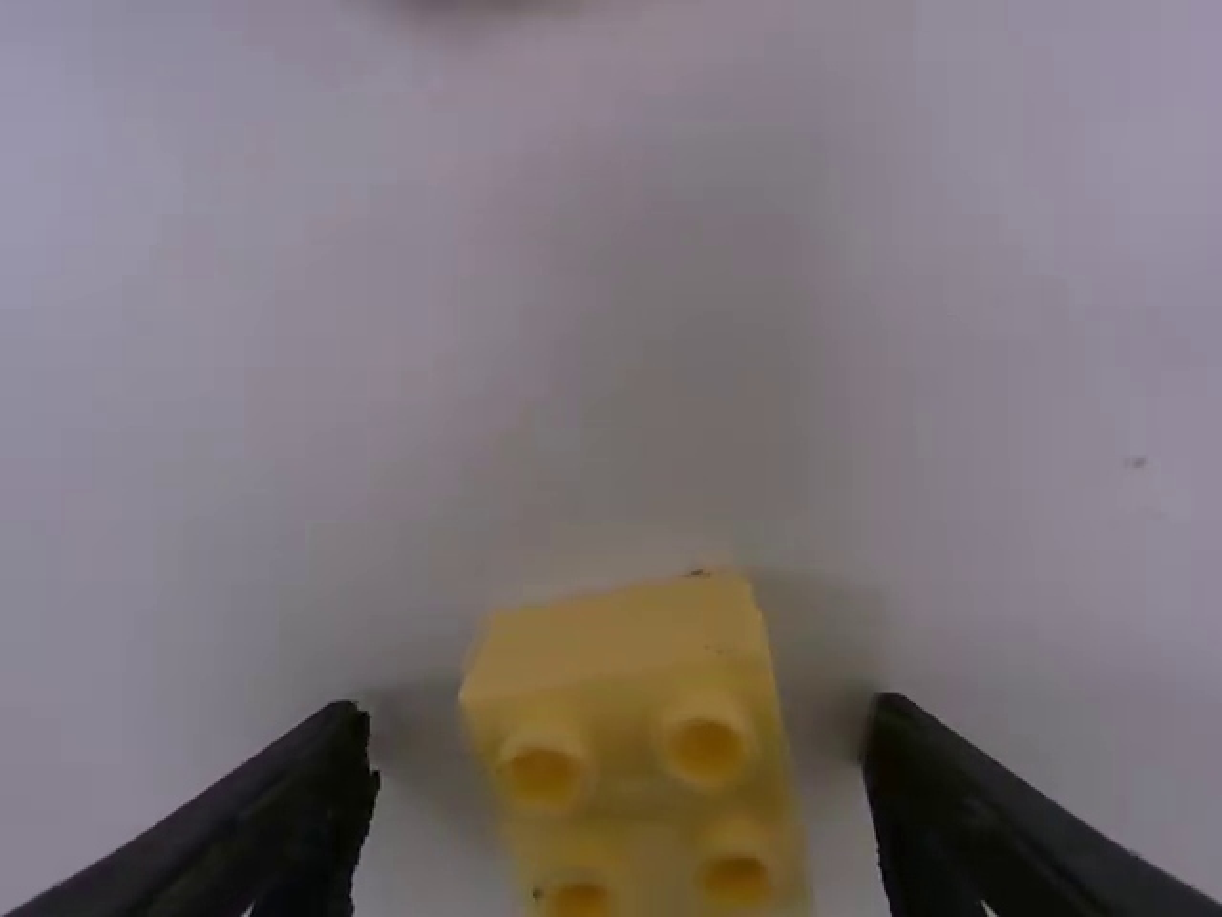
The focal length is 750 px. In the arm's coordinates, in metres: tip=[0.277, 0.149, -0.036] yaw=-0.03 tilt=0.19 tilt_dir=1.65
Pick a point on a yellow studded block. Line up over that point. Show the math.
Yellow studded block: at (659, 736)
Spot straight below the gripper: (618, 742)
Error right in the picture ≈ 0.005 m
Error up in the picture ≈ 0.013 m
Picture right, in the arm's axes = (cos(yaw), sin(yaw)) = (cos(-0.03), sin(-0.03)) = (1.000, -0.030)
Picture up, in the arm's axes = (-sin(yaw), cos(yaw)) = (0.030, 1.000)
Move = error right · picture right + error up · picture up = 0.005 · (1.000, -0.030) + 0.013 · (0.030, 1.000) = (0.005, 0.013) m
Goal = tip + move = (0.277, 0.149) + (0.005, 0.013) = (0.282, 0.162) m
Distance to move = √(0.005² + 0.013²) = 0.014 m
Lined up to begin with (within 0.02 m)? 0.014 < 0.02, so yes
